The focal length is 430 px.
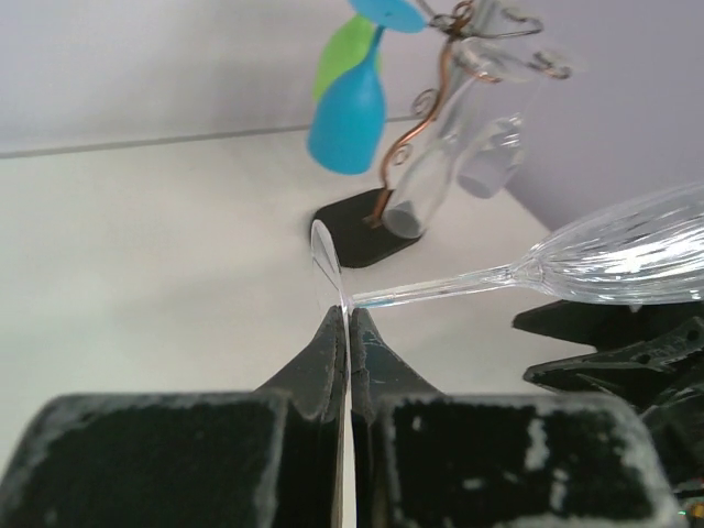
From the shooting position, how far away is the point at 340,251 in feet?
2.042

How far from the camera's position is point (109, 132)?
2.178ft

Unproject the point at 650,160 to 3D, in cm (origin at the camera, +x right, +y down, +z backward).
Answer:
(50.1, -17.8, -71.8)

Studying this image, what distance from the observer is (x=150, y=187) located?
62.0 cm

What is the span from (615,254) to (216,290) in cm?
46.8

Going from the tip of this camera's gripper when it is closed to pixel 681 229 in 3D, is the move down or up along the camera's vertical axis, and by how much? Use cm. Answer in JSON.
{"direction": "up", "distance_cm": 3.2}

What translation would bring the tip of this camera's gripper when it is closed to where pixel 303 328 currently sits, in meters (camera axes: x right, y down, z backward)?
(-0.063, 0.061, -0.387)

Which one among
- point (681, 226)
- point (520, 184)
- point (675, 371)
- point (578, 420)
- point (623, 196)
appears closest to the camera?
point (578, 420)

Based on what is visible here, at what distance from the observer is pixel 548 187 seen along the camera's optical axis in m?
0.877

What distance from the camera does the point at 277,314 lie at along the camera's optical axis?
540mm

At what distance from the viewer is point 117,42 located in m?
0.577

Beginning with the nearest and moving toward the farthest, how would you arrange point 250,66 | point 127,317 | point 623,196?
point 127,317 < point 250,66 < point 623,196

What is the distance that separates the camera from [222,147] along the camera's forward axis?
0.728 metres

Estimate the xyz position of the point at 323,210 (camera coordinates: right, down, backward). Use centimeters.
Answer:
(-4.9, -8.4, -66.8)

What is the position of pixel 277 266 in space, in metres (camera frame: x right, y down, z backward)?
(-0.107, 0.003, -0.590)

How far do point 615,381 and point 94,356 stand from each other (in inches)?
18.98

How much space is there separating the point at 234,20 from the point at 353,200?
1.069 ft

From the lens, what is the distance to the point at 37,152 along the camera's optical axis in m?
0.613

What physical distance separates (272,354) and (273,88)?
501mm

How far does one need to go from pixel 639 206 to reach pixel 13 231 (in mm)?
629

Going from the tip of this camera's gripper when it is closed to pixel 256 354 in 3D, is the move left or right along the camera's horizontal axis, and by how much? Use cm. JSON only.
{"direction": "left", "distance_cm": 11.2}

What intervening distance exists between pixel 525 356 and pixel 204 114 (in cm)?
64.7

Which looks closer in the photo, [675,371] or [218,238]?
[675,371]

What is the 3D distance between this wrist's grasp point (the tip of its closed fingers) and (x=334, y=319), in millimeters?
20

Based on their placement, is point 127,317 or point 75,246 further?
point 75,246

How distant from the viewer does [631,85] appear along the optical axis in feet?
2.338

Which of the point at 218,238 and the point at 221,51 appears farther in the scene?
the point at 221,51
